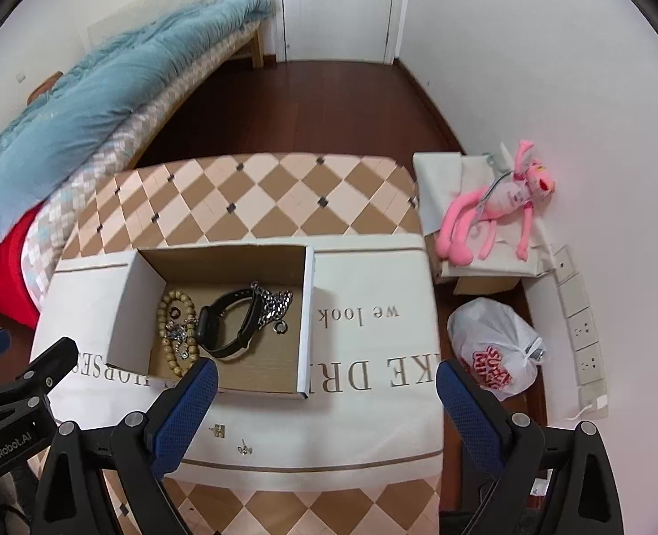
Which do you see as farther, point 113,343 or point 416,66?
point 416,66

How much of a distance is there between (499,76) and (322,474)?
1.159 meters

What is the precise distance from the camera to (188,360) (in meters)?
0.244

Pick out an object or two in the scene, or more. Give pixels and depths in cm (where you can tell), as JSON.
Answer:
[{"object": "pink plush toy", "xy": [495, 211], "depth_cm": 66.4}, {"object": "tiny earring", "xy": [244, 449], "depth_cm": 20.6}, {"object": "white plastic bag", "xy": [495, 354], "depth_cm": 53.0}, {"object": "diamond-patterned table", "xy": [257, 193], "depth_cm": 36.1}, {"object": "open cardboard box", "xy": [132, 310], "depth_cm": 21.8}, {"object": "wooden bead bracelet", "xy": [170, 341]}]

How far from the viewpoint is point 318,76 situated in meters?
1.586

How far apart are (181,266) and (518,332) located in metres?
0.702

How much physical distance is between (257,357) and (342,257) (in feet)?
0.470

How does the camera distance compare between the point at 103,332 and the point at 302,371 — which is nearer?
the point at 302,371

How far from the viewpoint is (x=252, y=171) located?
0.385m

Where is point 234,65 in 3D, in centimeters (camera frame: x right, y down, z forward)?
(-76.3, -167.1, 172.3)

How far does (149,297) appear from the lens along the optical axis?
0.819ft

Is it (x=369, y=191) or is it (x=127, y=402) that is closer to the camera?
(x=127, y=402)

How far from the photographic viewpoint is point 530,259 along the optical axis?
0.620 meters

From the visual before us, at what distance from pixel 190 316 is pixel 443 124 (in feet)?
4.712

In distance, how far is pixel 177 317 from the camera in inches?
10.49

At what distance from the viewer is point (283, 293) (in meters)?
0.284

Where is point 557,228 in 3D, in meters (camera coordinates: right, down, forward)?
(0.611, -0.116, 0.547)

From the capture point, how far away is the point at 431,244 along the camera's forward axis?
73.6 centimetres
